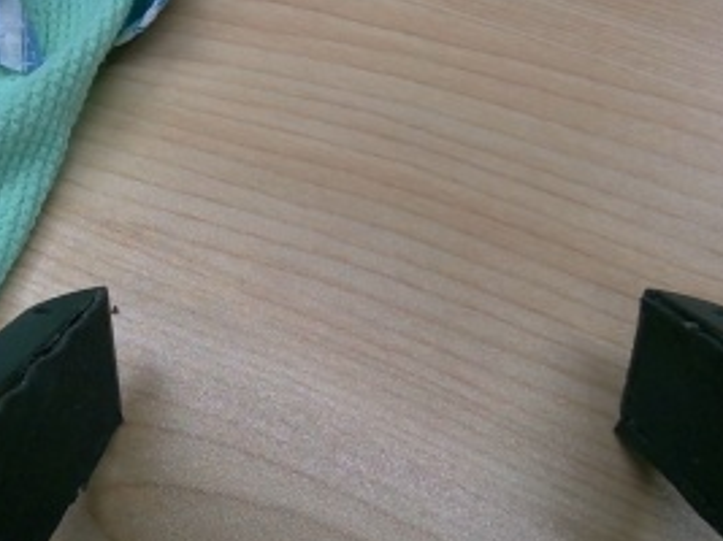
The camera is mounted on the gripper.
**Estimate the true distance between pixel column 605, row 68 and pixel column 169, row 447. [cm] Reply in plain English.**
It's about 12.5cm.

**How far away does pixel column 169, row 447 sit from the point where this was shot, in cm? Reply in plain English.**
9.3cm or so.

**depth of pixel column 331, row 274
[cm] Reply in plain English.**
About 11.0cm from the camera.

